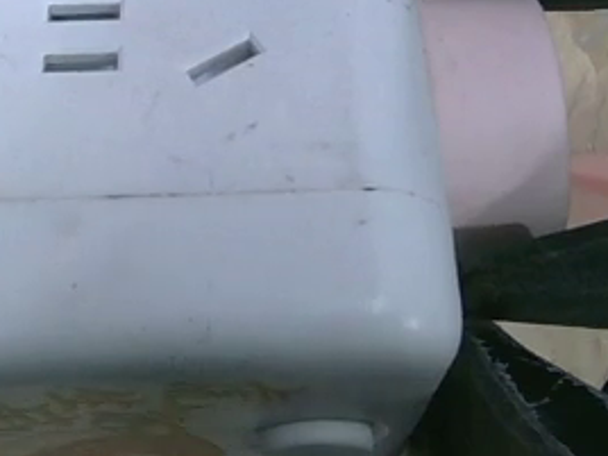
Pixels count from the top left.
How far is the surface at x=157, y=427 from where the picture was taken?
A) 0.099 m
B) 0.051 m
A
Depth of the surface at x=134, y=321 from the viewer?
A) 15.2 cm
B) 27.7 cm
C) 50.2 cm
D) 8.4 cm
D
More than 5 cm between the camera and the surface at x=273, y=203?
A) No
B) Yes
B
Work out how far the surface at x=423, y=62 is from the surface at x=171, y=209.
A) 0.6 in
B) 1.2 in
B
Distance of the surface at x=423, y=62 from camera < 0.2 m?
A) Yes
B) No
A
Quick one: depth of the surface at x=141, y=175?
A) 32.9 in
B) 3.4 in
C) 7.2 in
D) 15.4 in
B
